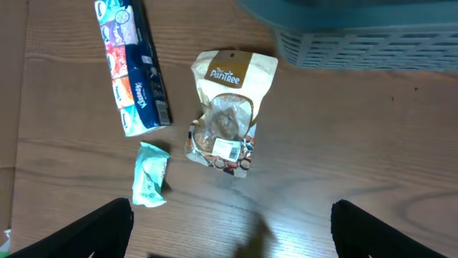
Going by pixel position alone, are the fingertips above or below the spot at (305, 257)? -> The fingertips appear above the spot at (305, 257) in the photo.
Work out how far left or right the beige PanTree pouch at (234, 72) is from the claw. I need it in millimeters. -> I need to move sideways to line up with the beige PanTree pouch, and the move is 6 mm to the right.
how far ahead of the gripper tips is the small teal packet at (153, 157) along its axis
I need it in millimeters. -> The along-axis distance from the fingertips to the small teal packet at (153, 157) works out to 285 mm.
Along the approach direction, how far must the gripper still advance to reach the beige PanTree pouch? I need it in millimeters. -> Projected onto the approach axis, the distance from the fingertips to the beige PanTree pouch comes to 321 mm.
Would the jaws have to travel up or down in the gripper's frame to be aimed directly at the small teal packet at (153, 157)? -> In the tool frame, the vertical direction toward the small teal packet at (153, 157) is down.
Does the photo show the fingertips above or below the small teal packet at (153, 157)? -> The fingertips appear below the small teal packet at (153, 157) in the photo.
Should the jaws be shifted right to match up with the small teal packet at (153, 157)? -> No.
